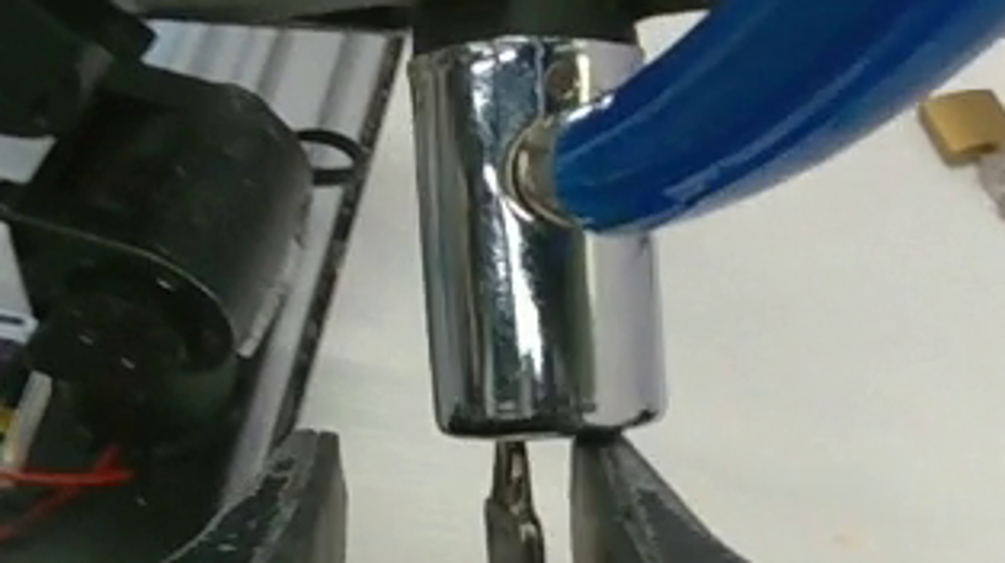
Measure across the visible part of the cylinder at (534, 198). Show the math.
Real span ≈ 3.8 cm
Opposite edges: (522, 36), (552, 435)
Span in pixels = √((552 - 522)² + (435 - 36)²) = 400 px
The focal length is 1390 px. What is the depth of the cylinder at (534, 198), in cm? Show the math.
Depth = focal length · real span / span in pixels = 1390 · 3.8 / 400 = 13.2 cm
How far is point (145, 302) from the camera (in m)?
0.381
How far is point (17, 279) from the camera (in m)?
0.398
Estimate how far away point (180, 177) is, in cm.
38.6
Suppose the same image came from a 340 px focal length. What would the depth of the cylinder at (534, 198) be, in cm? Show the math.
Depth = focal length · real span / span in pixels = 340 · 3.8 / 400 = 3.2 cm
